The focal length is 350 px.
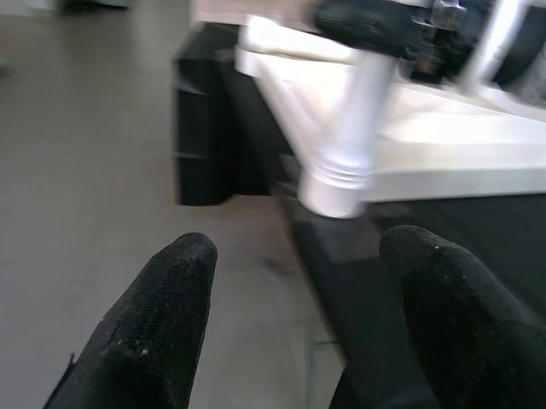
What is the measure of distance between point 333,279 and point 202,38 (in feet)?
2.35

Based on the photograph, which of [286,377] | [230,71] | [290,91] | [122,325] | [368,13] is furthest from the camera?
[286,377]

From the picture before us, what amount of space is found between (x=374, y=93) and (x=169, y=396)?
0.657 ft

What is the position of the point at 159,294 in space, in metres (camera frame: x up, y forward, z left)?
(-0.018, 0.069, 0.023)

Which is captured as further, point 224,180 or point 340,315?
point 224,180

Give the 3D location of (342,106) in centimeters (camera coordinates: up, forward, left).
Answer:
(6.6, 23.7, -4.6)

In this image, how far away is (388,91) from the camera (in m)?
0.21

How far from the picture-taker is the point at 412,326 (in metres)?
0.08

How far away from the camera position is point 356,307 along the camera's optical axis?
227mm

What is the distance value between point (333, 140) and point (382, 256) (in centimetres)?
16.1

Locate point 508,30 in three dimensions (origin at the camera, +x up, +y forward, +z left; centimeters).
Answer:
(8.7, 17.2, -11.7)

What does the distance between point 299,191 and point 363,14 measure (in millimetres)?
160

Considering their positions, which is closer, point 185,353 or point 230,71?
point 185,353

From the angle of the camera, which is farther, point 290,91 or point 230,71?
point 230,71

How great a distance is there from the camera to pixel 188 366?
7.1 centimetres

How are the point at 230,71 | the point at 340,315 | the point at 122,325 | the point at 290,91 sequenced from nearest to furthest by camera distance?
the point at 122,325, the point at 340,315, the point at 290,91, the point at 230,71

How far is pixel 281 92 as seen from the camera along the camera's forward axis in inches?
15.58

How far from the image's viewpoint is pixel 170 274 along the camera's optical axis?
0.07 meters

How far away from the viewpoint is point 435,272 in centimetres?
7.4

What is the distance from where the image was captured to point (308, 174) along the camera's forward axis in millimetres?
279

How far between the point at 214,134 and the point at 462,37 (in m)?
0.73

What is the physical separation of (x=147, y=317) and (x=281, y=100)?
0.36 m

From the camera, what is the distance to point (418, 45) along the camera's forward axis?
0.586 ft
